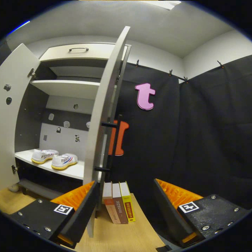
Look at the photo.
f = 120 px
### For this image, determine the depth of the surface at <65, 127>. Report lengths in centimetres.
68 centimetres

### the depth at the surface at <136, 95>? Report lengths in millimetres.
832 millimetres

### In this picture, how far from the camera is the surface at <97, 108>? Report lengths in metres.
0.17 metres

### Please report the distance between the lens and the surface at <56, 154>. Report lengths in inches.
22 inches

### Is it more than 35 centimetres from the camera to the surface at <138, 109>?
yes

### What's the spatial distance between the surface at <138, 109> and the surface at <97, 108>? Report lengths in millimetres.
666 millimetres

